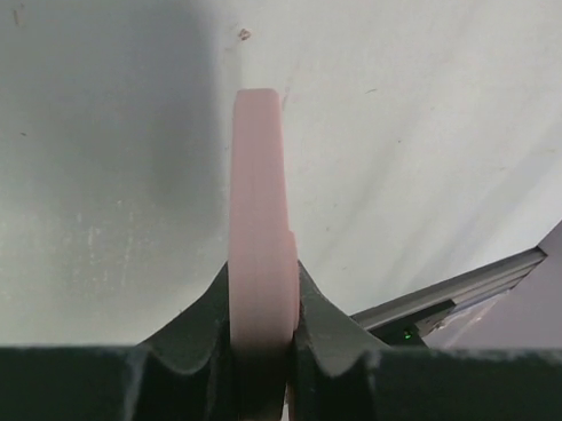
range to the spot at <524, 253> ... 642 mm
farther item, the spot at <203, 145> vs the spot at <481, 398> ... The spot at <203, 145>
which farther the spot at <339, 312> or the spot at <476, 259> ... The spot at <476, 259>
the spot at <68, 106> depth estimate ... 131 mm
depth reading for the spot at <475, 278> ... 555 mm
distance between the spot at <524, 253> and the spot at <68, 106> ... 663 mm
